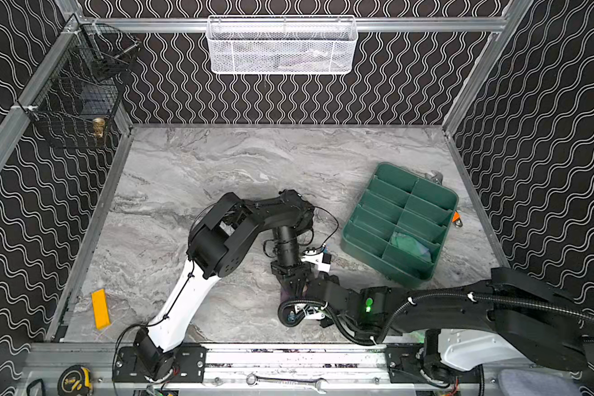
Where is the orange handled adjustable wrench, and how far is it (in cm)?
(457, 220), 97.9 cm
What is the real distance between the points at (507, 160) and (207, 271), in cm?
88.4
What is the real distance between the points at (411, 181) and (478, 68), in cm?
42.4
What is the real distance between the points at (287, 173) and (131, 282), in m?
0.545
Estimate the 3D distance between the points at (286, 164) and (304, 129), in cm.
17.6
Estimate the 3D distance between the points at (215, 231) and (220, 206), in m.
0.045
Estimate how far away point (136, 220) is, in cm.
100.1
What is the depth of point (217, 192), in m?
1.056
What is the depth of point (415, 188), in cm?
97.9
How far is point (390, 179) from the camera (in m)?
1.011
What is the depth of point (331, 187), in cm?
106.9
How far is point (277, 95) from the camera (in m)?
1.174
